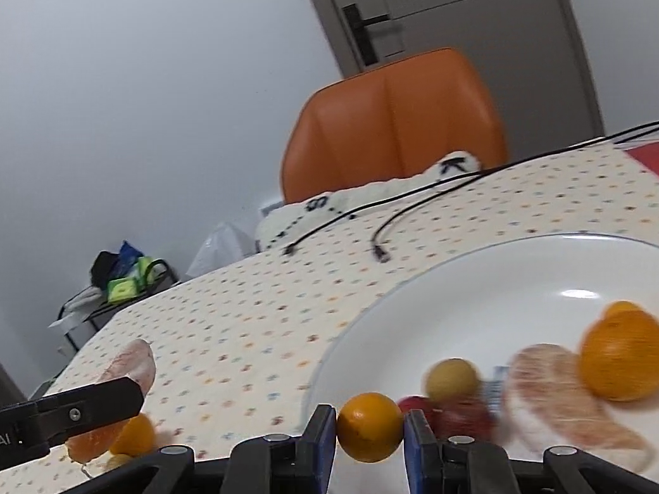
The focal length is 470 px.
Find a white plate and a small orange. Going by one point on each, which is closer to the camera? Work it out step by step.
White plate: at (491, 302), depth ≈ 27.5 cm
Small orange: at (368, 428), depth ≈ 12.9 cm
Compare the depths: 12.9 < 27.5
Closer: small orange
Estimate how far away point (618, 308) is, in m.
0.211
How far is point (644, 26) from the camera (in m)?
0.948
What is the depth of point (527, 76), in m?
1.504
